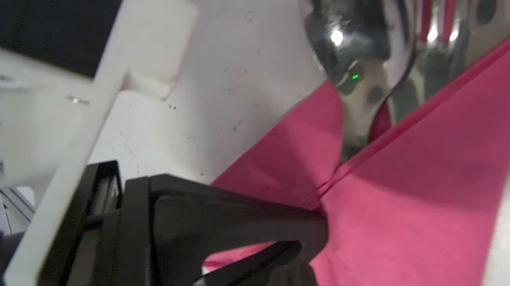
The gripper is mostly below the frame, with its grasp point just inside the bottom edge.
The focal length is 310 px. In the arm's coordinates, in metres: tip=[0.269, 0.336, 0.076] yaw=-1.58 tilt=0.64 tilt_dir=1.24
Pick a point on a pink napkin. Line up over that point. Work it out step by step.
Pink napkin: pixel (410, 200)
Where the gripper would land: (346, 209)
Offset right in the image ≈ 0.024 m
Offset up in the image ≈ 0.012 m
Image right, in the arm's axes = (cos(yaw), sin(yaw)) = (cos(-1.58), sin(-1.58)) = (-0.009, -1.000)
Image up, in the arm's axes = (-sin(yaw), cos(yaw)) = (1.000, -0.009)
Move = offset right × image right + offset up × image up = 0.024 × (-0.009, -1.000) + 0.012 × (1.000, -0.009) = (0.012, -0.024) m
Goal = tip + move = (0.269, 0.336) + (0.012, -0.024) = (0.281, 0.312) m
Distance to move = √(0.012² + (-0.024)²) = 0.027 m
Lined up already (within 0.02 m)? 0.027 ≥ 0.02, so no
